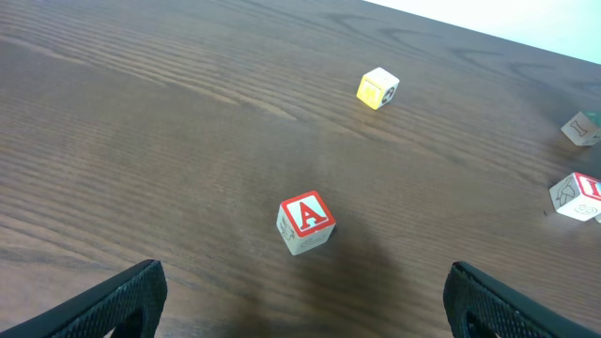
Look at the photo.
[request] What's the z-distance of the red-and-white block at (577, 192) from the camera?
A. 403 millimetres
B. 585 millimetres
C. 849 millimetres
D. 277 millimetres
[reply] D
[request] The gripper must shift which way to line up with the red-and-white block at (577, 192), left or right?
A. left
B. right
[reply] B
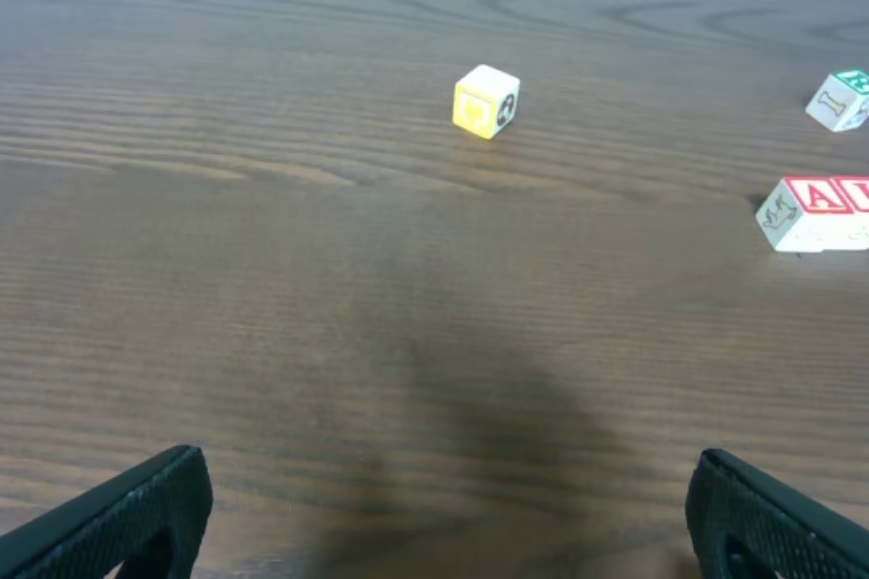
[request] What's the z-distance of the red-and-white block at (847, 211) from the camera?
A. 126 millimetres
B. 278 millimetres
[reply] B
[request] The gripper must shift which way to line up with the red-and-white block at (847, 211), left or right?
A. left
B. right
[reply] B
